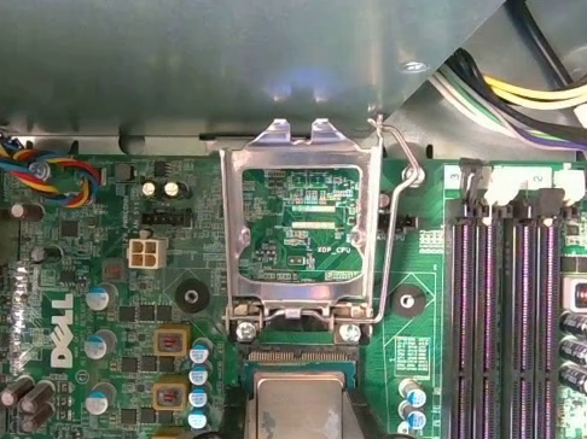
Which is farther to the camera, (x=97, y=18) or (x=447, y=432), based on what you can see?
(x=447, y=432)

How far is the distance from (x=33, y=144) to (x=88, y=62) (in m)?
0.091

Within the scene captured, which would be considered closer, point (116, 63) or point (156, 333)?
point (116, 63)

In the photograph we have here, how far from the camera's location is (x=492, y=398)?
0.164m

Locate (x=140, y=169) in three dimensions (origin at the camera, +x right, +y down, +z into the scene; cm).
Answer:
(-5.3, -1.8, 16.4)

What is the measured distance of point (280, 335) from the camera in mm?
164

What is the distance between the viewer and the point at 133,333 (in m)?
0.163

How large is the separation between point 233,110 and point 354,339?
0.283 feet

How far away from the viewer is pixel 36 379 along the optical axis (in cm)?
16.2

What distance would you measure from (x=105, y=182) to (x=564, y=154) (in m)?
0.163

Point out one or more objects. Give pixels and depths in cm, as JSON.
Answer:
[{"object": "cpu", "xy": [298, 419], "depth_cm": 15.7}, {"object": "load plate", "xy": [298, 226], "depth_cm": 16.6}]

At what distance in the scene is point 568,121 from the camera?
0.178 m

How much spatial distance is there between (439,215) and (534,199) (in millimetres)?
29

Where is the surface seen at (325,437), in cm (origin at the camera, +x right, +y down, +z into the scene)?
(1.0, 7.2, 15.7)

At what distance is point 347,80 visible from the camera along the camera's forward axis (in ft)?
0.363

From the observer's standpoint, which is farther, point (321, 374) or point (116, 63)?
point (321, 374)

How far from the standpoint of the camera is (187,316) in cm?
16.4

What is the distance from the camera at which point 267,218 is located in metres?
0.165
